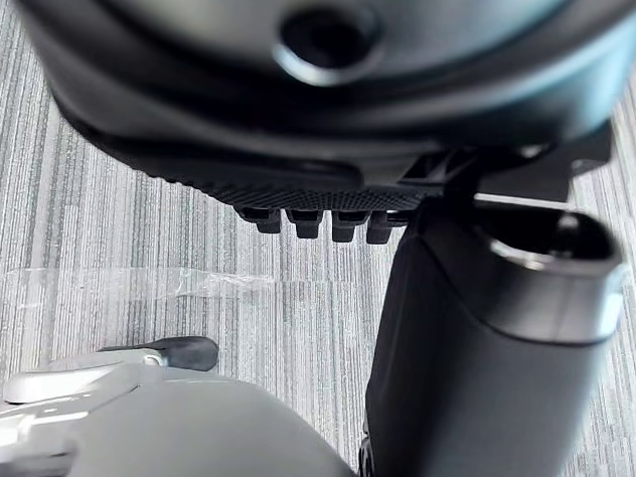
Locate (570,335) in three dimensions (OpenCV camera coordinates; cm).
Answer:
(3.1, 1.2, 3.5)

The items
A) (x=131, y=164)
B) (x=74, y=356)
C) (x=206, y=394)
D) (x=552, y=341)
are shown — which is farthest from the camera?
(x=74, y=356)

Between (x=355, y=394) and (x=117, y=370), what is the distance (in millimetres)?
650

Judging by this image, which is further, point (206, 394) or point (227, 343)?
point (227, 343)

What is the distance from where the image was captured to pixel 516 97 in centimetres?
4.3

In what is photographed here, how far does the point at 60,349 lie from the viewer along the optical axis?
20.33 inches

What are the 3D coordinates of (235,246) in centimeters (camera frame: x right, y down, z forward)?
(-17.1, 1.6, 63.0)

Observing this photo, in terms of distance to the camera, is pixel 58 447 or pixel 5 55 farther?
pixel 5 55

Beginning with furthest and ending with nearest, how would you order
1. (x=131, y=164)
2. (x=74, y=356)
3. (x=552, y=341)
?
1. (x=74, y=356)
2. (x=131, y=164)
3. (x=552, y=341)

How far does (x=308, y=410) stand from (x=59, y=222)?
1.941 feet

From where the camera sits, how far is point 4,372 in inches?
19.18

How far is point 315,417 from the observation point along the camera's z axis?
24.68 inches

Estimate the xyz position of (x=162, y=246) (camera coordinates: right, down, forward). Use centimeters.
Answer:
(-30.0, 1.5, 58.9)

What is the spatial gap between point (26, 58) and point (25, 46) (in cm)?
2.6

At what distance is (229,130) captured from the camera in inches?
1.99

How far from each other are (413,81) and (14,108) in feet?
2.590

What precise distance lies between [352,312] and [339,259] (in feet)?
0.423

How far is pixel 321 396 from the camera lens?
2.092ft

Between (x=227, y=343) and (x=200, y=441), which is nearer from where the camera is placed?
(x=200, y=441)

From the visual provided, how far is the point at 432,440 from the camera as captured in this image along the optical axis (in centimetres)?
4.5

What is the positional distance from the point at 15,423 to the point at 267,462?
2.87 inches

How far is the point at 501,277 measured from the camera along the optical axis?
0.120ft

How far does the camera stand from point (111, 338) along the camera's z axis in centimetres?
54.1
